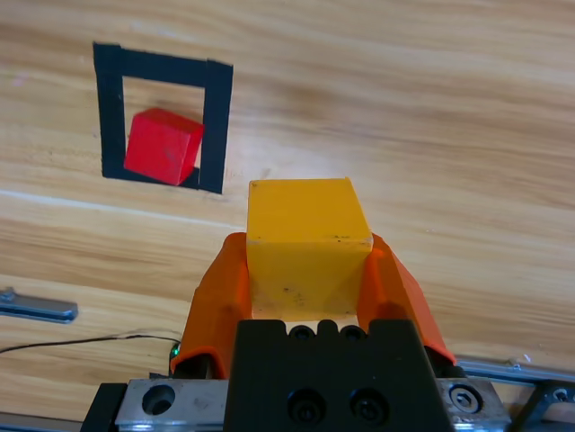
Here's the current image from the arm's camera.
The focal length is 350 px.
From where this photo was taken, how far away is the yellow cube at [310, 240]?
It's 4.6in away.
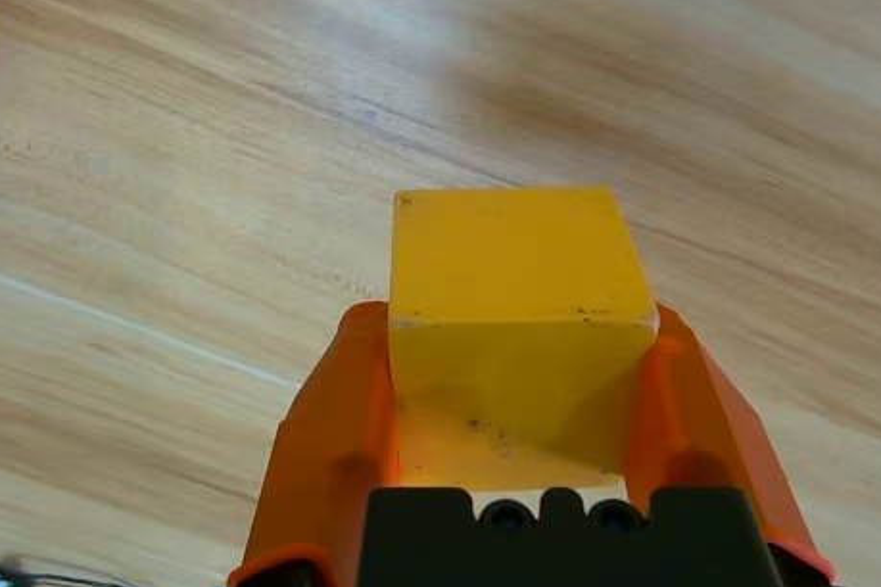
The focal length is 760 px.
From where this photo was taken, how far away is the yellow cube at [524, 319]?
It's 4.6in away.
